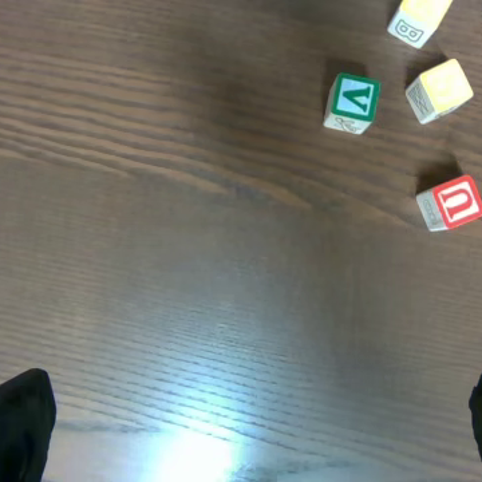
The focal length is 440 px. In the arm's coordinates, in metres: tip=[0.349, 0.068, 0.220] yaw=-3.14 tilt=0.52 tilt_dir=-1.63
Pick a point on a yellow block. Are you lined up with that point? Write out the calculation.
Yellow block: pixel (445, 81)
Where the gripper would land: (246, 306)
Offset right in the picture ≈ 0.134 m
Offset up in the picture ≈ 0.159 m
Picture right, in the arm's axes = (cos(yaw), sin(yaw)) = (cos(-3.14), sin(-3.14)) = (-1.000, -0.002)
Picture up, in the arm's axes = (-sin(yaw), cos(yaw)) = (0.002, -1.000)
Move = offset right · picture right + offset up · picture up = 0.134 · (-1.000, -0.002) + 0.159 · (0.002, -1.000) = (-0.134, -0.159) m
Target = tip + move = (0.349, 0.068) + (-0.134, -0.159) = (0.215, -0.091) m
Length of the move = √((-0.134)² + (-0.159)²) = 0.208 m
Lined up (within 0.02 m)? 0.208 ≥ 0.02, so no
